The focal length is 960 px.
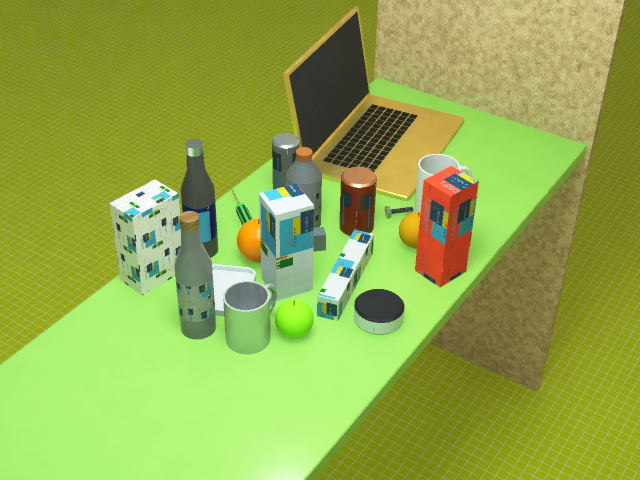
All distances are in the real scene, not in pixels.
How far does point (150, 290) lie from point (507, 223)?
0.694 metres

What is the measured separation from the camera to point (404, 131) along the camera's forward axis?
6.881ft

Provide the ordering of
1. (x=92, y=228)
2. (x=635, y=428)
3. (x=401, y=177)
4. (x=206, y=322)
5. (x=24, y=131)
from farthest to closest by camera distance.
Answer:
(x=24, y=131) → (x=92, y=228) → (x=635, y=428) → (x=401, y=177) → (x=206, y=322)

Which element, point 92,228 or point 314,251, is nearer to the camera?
point 314,251

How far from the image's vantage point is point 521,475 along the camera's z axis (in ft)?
7.660

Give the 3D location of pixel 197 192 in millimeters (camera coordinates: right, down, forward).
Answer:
(-213, -83, 1669)

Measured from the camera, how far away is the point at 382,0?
219.6 cm

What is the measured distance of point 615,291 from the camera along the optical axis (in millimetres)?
2883

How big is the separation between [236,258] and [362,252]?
0.236 m

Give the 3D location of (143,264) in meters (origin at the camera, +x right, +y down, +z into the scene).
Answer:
(-0.302, 0.042, 1.641)

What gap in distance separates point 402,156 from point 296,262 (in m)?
0.488

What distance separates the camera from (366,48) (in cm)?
412.5

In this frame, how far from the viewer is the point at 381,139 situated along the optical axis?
6.795ft

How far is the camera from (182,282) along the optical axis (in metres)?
1.520

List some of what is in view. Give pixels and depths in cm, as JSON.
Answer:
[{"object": "box", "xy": [446, 225], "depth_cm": 162.0}]

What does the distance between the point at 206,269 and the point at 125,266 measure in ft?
0.725

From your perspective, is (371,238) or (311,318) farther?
(371,238)

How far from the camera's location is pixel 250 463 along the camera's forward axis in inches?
54.70
